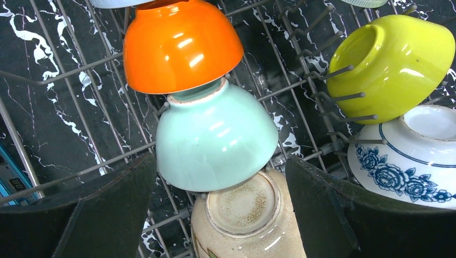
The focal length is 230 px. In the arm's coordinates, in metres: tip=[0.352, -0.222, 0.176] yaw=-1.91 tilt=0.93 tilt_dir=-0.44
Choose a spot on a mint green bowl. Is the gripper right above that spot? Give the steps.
Mint green bowl: pixel (217, 134)
Spot straight below the gripper: (215, 156)
Offset right in the picture ≈ 0.002 m
Offset up in the picture ≈ 0.016 m
Picture right, in the arm's axes = (cos(yaw), sin(yaw)) = (cos(-1.91), sin(-1.91)) = (-0.333, -0.943)
Picture up, in the arm's axes = (-sin(yaw), cos(yaw)) = (0.943, -0.333)
Move = offset right × picture right + offset up × picture up = 0.002 × (-0.333, -0.943) + 0.016 × (0.943, -0.333) = (0.014, -0.007) m
New position = tip + move = (0.352, -0.222) + (0.014, -0.007) = (0.366, -0.229) m
Length of the move = √(0.014² + (-0.007)²) = 0.016 m
Lined up (within 0.02 m)? 0.016 < 0.02, so yes
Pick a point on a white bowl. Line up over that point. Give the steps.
White bowl: pixel (404, 169)
Spot straight below the gripper: (215, 156)
Offset right in the picture ≈ 0.156 m
Offset up in the picture ≈ -0.013 m
Picture right, in the arm's axes = (cos(yaw), sin(yaw)) = (cos(-1.91), sin(-1.91)) = (-0.333, -0.943)
Picture up, in the arm's axes = (-sin(yaw), cos(yaw)) = (0.943, -0.333)
Move = offset right × picture right + offset up × picture up = 0.156 × (-0.333, -0.943) + (-0.013) × (0.943, -0.333) = (-0.064, -0.143) m
New position = tip + move = (0.352, -0.222) + (-0.064, -0.143) = (0.288, -0.365) m
Length of the move = √((-0.064)² + (-0.143)²) = 0.157 m
Already lined up (within 0.02 m)? 0.157 ≥ 0.02, so no
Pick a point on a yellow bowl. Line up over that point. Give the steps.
Yellow bowl: pixel (398, 49)
Spot straight below the gripper: (215, 156)
Offset right in the picture ≈ 0.148 m
Offset up in the picture ≈ 0.085 m
Picture right, in the arm's axes = (cos(yaw), sin(yaw)) = (cos(-1.91), sin(-1.91)) = (-0.333, -0.943)
Picture up, in the arm's axes = (-sin(yaw), cos(yaw)) = (0.943, -0.333)
Move = offset right × picture right + offset up × picture up = 0.148 × (-0.333, -0.943) + 0.085 × (0.943, -0.333) = (0.031, -0.168) m
New position = tip + move = (0.352, -0.222) + (0.031, -0.168) = (0.383, -0.390) m
Length of the move = √(0.031² + (-0.168)²) = 0.171 m
Already lined up (within 0.02 m)? 0.171 ≥ 0.02, so no
